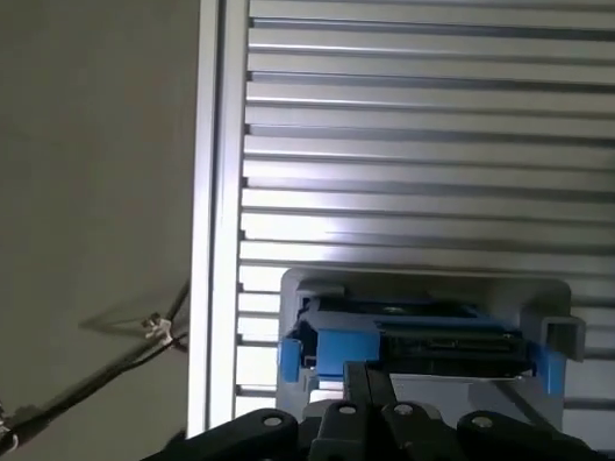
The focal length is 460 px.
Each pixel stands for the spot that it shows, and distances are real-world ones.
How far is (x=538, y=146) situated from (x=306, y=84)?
0.594ft

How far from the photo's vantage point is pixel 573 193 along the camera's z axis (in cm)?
33.6

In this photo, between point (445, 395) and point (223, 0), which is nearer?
point (445, 395)

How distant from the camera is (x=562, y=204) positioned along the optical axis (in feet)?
1.103

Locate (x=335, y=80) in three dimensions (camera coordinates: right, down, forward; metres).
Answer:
(0.021, -0.113, 0.351)

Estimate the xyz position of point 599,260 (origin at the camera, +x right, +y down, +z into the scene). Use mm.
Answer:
(220, 22, 335)

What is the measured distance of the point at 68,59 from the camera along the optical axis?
116.7 cm

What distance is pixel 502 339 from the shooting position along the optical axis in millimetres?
194

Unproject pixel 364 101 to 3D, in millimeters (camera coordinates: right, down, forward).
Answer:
(43, -97, 348)

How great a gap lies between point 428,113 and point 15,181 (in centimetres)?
117.5

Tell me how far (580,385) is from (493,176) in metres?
0.173

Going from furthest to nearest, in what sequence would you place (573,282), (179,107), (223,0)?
(179,107)
(223,0)
(573,282)

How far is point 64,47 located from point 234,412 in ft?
3.756

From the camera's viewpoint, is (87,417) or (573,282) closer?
(573,282)

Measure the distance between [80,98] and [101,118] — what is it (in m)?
0.073

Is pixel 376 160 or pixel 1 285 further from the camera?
pixel 1 285

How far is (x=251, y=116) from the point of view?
35.6 cm

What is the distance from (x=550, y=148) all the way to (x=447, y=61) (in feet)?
0.333

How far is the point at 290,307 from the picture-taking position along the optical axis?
0.340m

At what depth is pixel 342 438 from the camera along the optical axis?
101 millimetres

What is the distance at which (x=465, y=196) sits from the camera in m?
0.341

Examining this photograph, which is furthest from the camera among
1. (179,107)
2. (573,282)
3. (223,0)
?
(179,107)

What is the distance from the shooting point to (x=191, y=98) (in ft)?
3.735
